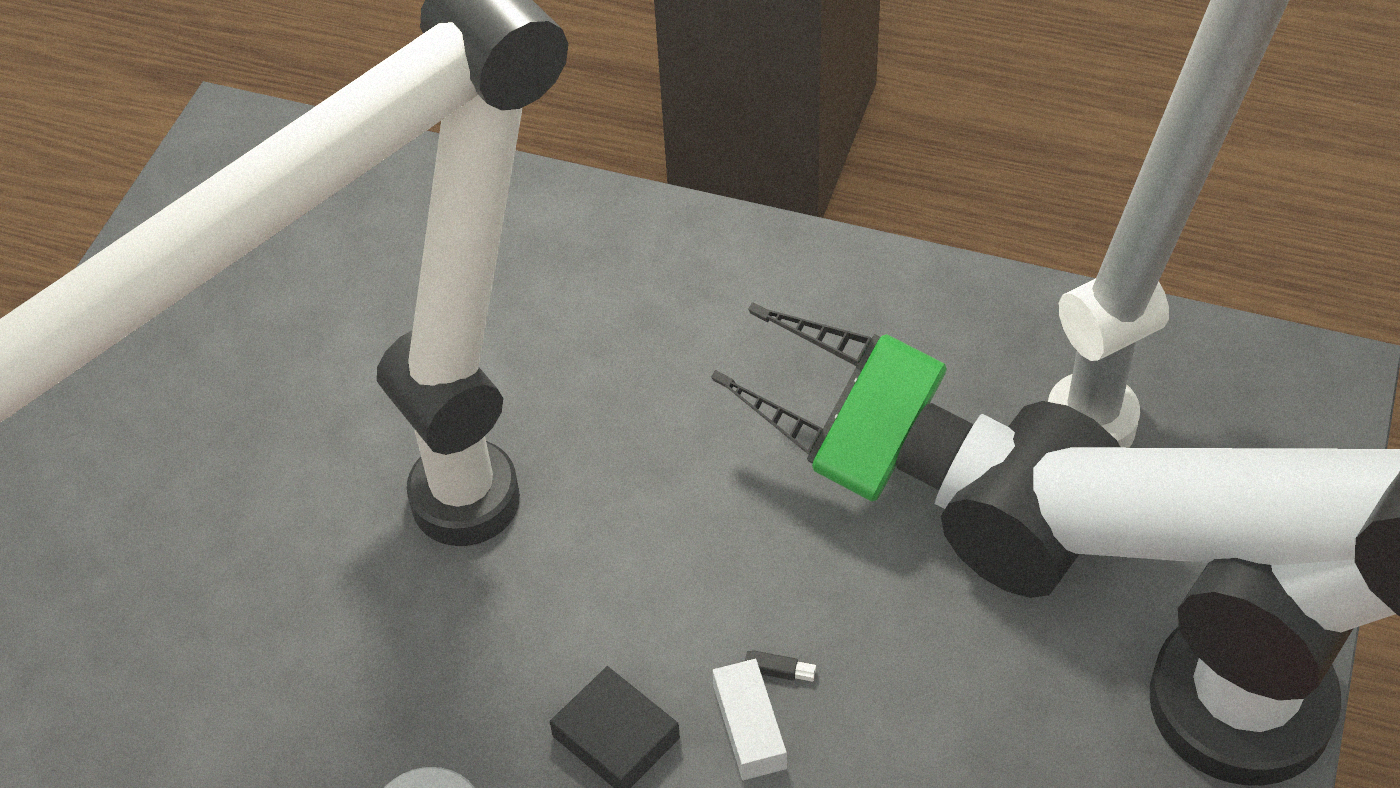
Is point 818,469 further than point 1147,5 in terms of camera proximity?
No

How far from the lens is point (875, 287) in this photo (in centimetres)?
181.5

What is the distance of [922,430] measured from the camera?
1.57 metres

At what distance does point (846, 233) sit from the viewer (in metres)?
1.86

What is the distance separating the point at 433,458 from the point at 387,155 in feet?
1.15

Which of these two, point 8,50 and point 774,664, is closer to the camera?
point 774,664

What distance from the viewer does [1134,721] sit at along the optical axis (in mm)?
1538

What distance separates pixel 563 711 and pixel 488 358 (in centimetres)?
38.4

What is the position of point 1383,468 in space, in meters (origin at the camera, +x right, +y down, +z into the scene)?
(0.436, 0.048, 1.257)

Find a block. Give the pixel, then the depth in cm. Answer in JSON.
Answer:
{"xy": [749, 719], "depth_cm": 152.0}

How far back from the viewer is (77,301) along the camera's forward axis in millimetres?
1245

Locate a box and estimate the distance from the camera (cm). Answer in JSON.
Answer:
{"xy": [615, 729], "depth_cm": 152.0}

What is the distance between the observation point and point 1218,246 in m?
2.72

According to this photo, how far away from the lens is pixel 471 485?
1.62m

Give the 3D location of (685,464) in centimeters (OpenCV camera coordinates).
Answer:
(-1.3, 6.1, 170.2)

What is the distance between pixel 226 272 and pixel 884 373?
2.149 feet

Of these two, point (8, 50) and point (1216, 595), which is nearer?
point (1216, 595)

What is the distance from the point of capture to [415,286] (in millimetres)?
1836

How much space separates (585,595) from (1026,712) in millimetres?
369
